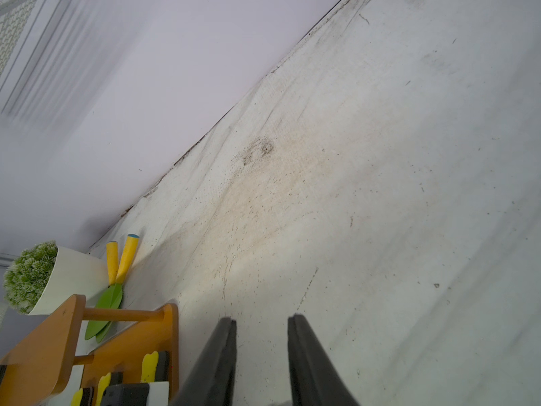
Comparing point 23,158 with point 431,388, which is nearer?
point 431,388

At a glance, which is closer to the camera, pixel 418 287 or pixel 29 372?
pixel 418 287

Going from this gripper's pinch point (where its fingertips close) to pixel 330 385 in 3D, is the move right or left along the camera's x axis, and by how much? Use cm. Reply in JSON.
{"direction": "right", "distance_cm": 2.0}

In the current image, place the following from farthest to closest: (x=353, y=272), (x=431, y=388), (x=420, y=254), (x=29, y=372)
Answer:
(x=29, y=372), (x=353, y=272), (x=420, y=254), (x=431, y=388)

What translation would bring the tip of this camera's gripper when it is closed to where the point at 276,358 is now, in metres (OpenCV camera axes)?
(0.010, 0.111, 0.159)

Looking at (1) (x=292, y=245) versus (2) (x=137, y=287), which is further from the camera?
(2) (x=137, y=287)

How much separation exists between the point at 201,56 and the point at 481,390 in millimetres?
530

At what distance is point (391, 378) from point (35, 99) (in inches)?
25.41

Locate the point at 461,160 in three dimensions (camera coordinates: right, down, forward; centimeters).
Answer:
(17.9, -3.8, 22.4)

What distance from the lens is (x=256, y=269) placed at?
0.313 meters

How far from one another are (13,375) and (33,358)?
7.1 centimetres

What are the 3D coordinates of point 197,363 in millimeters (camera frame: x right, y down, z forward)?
(-22, 45, 68)

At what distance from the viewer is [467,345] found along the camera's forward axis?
0.179 m

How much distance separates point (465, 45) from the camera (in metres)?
0.260

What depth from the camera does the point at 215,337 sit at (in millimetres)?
79

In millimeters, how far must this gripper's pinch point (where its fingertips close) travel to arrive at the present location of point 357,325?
165

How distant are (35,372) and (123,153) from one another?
39.1cm

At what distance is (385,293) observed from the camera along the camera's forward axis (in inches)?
8.65

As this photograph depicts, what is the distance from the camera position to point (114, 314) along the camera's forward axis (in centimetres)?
31.4

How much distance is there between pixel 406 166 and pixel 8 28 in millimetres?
566

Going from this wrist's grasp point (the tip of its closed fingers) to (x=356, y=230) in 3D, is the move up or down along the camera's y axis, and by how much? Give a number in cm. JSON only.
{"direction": "up", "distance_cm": 2.1}

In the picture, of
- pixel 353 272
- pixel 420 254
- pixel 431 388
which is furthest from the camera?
pixel 353 272

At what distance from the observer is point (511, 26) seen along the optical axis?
9.44 inches

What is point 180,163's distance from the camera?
55.8cm

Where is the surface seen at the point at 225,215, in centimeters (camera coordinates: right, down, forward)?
(-8.0, 2.0, 39.2)

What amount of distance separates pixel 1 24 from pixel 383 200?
560mm

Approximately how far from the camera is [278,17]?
408mm
